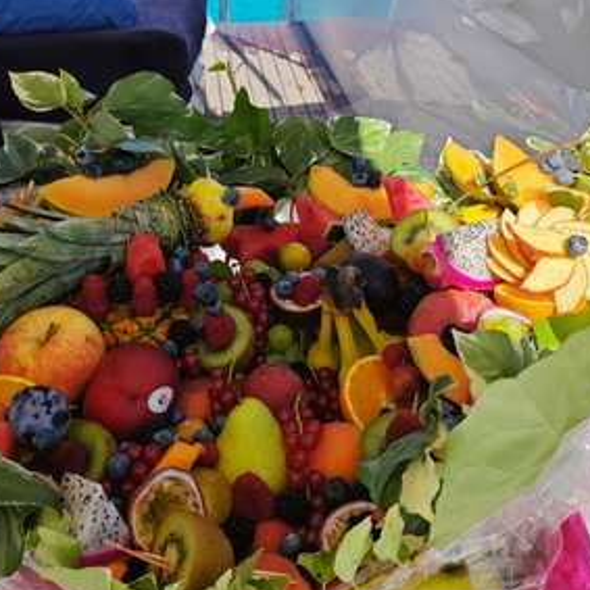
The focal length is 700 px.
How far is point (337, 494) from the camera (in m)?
0.59
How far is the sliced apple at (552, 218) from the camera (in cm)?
70.2
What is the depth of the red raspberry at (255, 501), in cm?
60.6
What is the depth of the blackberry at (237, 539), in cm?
59.2
